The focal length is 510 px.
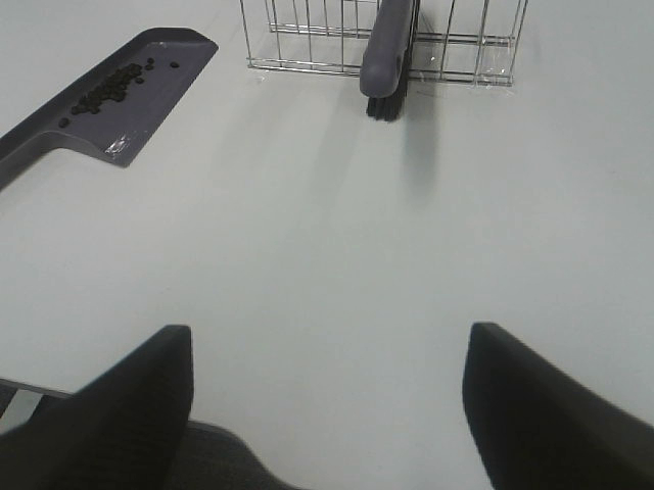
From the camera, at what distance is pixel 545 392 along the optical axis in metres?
0.086

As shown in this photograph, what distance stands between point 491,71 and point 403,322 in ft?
1.096

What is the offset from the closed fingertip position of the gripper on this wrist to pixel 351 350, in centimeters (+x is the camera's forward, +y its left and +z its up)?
(25.1, -1.7, -5.8)

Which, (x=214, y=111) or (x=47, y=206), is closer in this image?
(x=47, y=206)

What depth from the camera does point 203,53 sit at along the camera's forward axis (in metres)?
0.622

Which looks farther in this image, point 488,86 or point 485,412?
point 488,86

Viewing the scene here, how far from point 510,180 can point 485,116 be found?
0.299ft

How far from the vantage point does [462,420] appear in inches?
13.28

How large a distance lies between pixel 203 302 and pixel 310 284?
0.084m

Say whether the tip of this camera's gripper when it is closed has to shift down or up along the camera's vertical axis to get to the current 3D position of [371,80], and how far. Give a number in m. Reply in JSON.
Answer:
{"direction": "up", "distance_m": 0.144}

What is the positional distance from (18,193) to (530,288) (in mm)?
463

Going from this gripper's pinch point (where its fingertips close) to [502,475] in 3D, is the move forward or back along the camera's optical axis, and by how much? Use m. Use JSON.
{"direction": "back", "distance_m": 0.019}

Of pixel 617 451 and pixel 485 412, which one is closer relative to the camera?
pixel 617 451

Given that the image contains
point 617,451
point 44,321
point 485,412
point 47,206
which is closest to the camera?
point 617,451

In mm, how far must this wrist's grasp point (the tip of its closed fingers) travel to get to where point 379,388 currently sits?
248

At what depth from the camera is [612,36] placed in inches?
23.93

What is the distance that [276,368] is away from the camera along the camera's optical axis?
1.199 feet

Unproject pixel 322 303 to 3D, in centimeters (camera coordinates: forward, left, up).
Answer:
(39.6, 0.4, -5.9)

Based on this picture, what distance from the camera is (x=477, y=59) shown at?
57.4 centimetres

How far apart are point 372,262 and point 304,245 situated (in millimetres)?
60

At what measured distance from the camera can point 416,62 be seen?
23.39 inches

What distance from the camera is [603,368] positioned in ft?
1.166

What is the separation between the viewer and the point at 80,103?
1.855 feet

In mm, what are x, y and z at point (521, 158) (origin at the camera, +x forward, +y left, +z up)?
(487, -184, 65)

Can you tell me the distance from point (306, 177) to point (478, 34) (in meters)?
0.297

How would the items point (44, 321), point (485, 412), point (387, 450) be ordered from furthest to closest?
point (44, 321) > point (387, 450) > point (485, 412)

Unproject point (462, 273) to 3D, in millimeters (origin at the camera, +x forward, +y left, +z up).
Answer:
(409, -108, -36)
